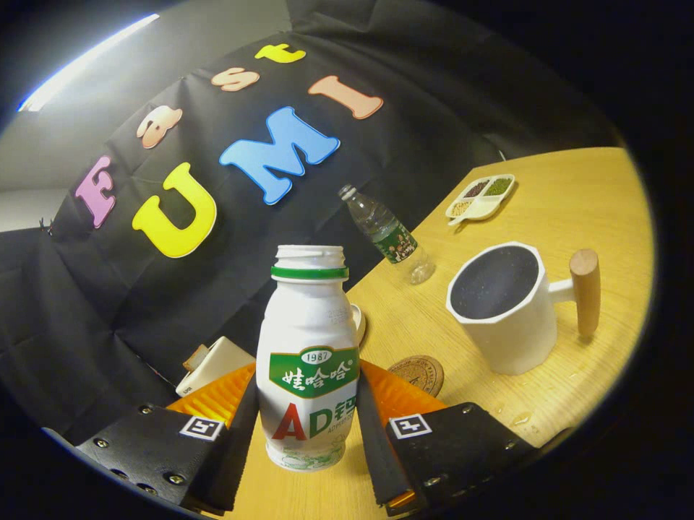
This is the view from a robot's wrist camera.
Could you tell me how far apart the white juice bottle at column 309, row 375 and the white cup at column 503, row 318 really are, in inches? 4.2 inches
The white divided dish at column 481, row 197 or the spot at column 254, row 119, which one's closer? the white divided dish at column 481, row 197
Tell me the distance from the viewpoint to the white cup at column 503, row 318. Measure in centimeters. 10.8 centimeters
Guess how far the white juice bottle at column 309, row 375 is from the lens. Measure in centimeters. 9.1 centimeters
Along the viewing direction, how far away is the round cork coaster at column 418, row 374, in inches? 8.5 inches
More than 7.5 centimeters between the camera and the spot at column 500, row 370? yes
